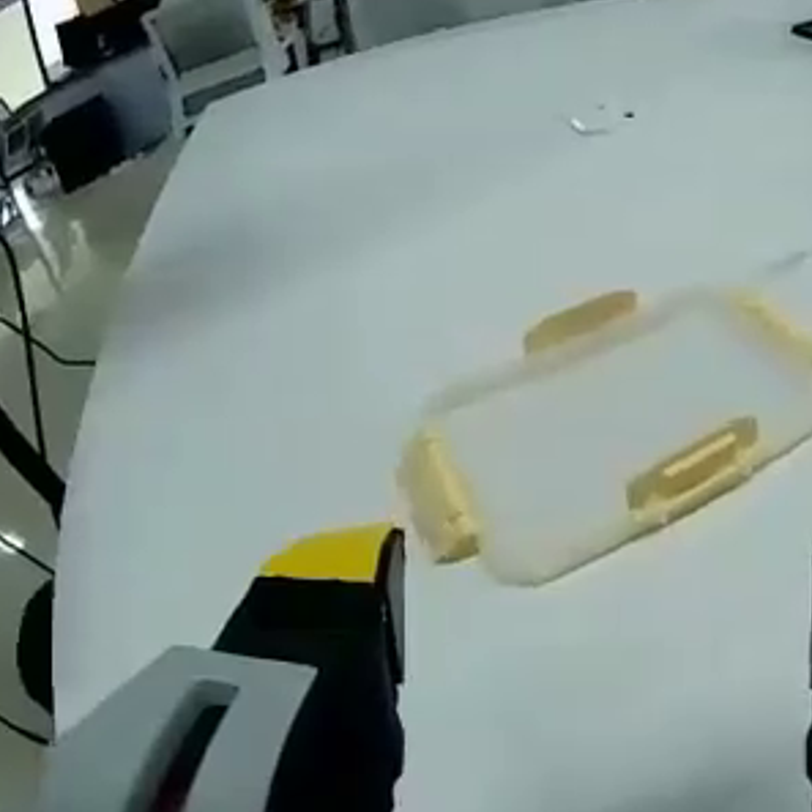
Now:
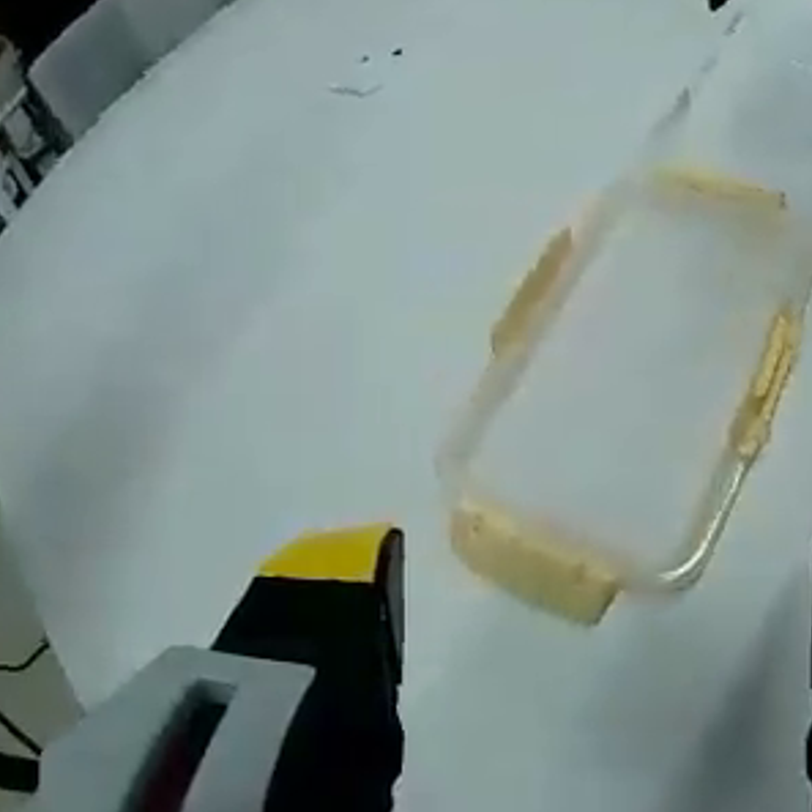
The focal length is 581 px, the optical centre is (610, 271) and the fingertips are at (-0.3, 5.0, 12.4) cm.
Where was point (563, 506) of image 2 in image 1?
[487, 473]
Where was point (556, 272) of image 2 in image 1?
[608, 319]
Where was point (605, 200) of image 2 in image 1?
[687, 293]
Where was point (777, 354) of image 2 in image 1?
[708, 454]
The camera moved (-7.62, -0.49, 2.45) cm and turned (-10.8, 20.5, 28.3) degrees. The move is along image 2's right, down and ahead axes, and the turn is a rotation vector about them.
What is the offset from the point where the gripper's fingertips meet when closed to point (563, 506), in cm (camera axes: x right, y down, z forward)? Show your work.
In image 1: (487, 473)
Lens distortion: small
Corrected for the turn = (487, 473) rotated by (10.8, -20.5, -28.3) degrees = (363, 463)
Parallax in x = 363 - 563 = -200 px
Pixels from centre = 363 - 610 = -247 px
Depth = (focal length * move right - pixels from centre * move ahead) / parallax = (581 * (-7.62) - (-247) * 2.45) / (-200) = (-4427.22 - (-605.15)) / (-200) = -3822.07 / (-200) = 19.1 cm
Right of the camera ~ -1.6 cm
Down from the camera ~ 8.2 cm
Offset = (right, down, depth) - fingertips = (-1.6, 8.2, 19.1) - (-0.3, 5.0, 12.4) = (-1.3, 3.2, 6.7) cm
Between the fingers? no
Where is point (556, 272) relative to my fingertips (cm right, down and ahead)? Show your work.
In image 1: (608, 319)
Lens distortion: small
Corrected for the turn = (608, 319) rotated by (10.8, -20.5, -28.3) degrees = (396, 260)
Parallax in x = 396 - 556 = -160 px
Pixels from centre = 396 - 610 = -214 px
Depth = (focal length * move right - pixels from centre * move ahead) / parallax = (581 * (-7.62) - (-214) * 2.45) / (-160) = (-4427.22 - (-524.3)) / (-160) = -3902.92 / (-160) = 24.4 cm
Right of the camera = (x - centre x) * depth / focal length = (556 - 610) * 24.4 / 581 = -2.3 cm
Down from the camera = (y - centre y) * depth / focal length = (272 - 271) * 24.4 / 581 = 0.0 cm
Offset = (right, down, depth) - fingertips = (-2.3, 0.0, 24.4) - (-0.3, 5.0, 12.4) = (-2.0, -5.0, 12.0) cm
Between the fingers? no
